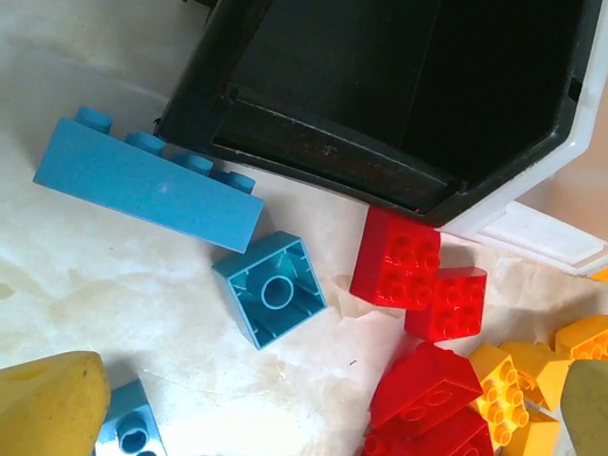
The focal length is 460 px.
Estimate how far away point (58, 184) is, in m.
0.12
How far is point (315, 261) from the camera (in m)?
0.20
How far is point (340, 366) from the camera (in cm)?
21.7
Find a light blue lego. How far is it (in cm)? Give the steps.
Location: (127, 177)
Endpoints: (50, 141), (258, 215)
Apparent span = sqrt((258 - 50)^2 + (215 - 141)^2) = 221 px
True span ≈ 6.2 cm
Distance = focal length * true span / apparent span = 460 * 6.2 / 221 = 12.9 cm
